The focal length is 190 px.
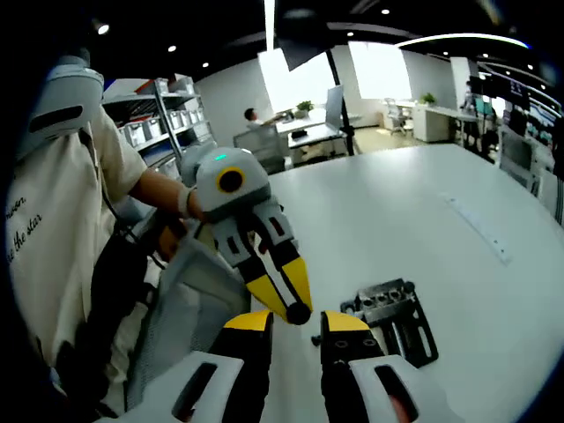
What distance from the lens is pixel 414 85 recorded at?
295.3 centimetres

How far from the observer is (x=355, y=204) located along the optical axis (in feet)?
1.720

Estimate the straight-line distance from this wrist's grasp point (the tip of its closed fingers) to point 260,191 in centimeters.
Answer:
12.5

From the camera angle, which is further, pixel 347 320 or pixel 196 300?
pixel 196 300

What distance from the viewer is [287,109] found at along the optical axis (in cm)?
381.3

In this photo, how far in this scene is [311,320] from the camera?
0.291 meters

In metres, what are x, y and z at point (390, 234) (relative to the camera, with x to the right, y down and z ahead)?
(0.235, 0.026, 0.397)

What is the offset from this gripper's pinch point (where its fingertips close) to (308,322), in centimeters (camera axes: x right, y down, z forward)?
(2.6, 10.7, 16.4)

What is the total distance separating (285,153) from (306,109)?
6.693ft

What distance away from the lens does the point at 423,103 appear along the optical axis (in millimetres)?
2757

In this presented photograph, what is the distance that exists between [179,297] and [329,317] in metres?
0.289

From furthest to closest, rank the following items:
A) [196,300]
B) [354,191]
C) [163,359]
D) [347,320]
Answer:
[354,191] > [196,300] > [163,359] > [347,320]

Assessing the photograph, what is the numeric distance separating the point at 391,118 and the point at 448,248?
4.421 metres

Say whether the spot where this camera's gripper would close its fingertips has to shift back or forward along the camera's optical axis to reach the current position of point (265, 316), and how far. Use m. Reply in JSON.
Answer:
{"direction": "back", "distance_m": 0.028}

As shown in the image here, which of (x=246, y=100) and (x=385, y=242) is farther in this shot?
(x=246, y=100)

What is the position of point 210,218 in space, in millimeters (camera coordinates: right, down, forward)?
(-87, -6, 188)

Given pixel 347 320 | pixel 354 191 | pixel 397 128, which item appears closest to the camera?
pixel 347 320

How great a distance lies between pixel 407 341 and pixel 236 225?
28.1cm

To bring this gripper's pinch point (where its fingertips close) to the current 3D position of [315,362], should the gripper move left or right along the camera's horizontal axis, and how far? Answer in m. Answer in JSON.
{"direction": "right", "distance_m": 0.034}

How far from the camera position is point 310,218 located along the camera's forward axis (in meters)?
0.518

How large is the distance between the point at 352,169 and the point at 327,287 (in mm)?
540

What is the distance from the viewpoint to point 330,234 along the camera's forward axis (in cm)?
44.9

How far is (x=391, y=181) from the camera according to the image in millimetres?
576

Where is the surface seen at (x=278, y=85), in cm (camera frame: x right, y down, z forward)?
(-30.4, -319.3, 344.2)

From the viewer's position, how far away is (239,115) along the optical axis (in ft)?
12.555

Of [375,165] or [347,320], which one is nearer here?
[347,320]

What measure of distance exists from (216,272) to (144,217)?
1.267 m
